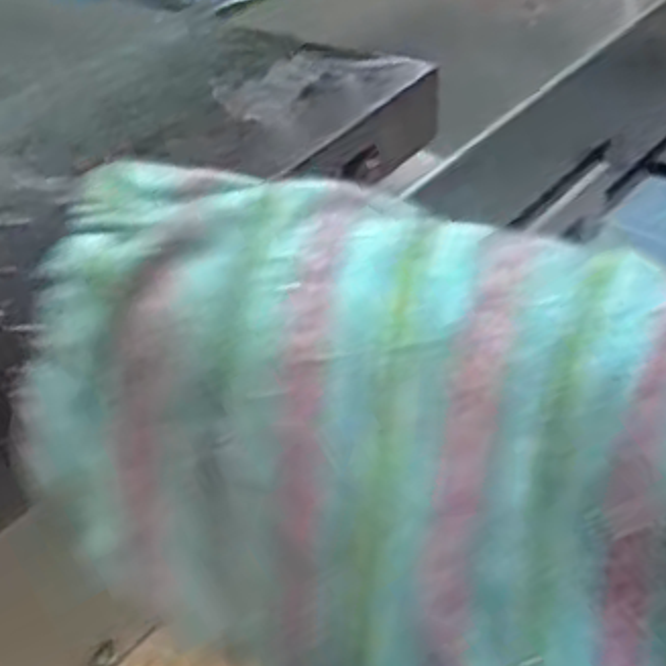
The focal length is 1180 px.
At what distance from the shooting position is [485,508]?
238 millimetres

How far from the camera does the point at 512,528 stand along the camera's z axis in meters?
0.238

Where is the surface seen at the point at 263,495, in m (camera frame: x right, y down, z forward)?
(-0.015, 0.035, 0.252)

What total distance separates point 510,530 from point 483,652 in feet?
0.083

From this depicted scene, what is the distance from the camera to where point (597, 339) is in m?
0.234

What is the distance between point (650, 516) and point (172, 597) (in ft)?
0.342

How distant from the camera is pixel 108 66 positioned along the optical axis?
0.503 metres

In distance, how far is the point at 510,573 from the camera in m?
0.239

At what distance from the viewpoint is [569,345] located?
0.234 meters

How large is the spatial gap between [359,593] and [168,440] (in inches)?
2.02

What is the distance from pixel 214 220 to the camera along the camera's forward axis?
247 millimetres

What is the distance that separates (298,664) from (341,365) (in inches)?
2.86

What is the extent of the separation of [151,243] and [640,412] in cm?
10.0

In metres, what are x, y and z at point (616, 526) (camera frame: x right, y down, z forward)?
(0.053, 0.037, 0.236)

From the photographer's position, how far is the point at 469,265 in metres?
0.245

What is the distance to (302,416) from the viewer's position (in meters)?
0.242

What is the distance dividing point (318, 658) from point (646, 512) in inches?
3.02

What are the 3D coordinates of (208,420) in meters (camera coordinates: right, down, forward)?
(-0.026, 0.018, 0.249)
